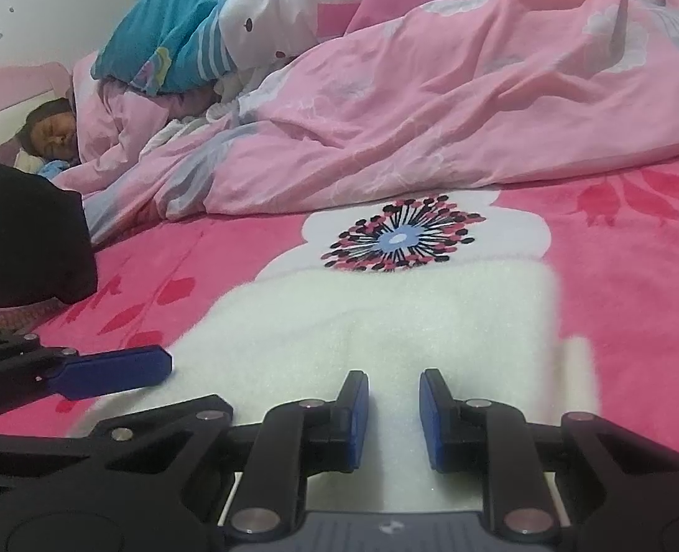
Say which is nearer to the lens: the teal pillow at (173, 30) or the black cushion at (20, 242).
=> the black cushion
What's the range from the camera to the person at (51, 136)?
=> About 39.1 inches.
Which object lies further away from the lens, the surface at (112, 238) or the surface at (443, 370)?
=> The surface at (112, 238) is the farther one.
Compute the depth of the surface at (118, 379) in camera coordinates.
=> 6.9 inches from the camera.
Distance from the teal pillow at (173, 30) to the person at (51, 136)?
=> ~20.4 inches
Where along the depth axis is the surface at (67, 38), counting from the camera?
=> About 56.4 inches from the camera.
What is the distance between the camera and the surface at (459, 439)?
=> Somewhere near 3.4 inches.
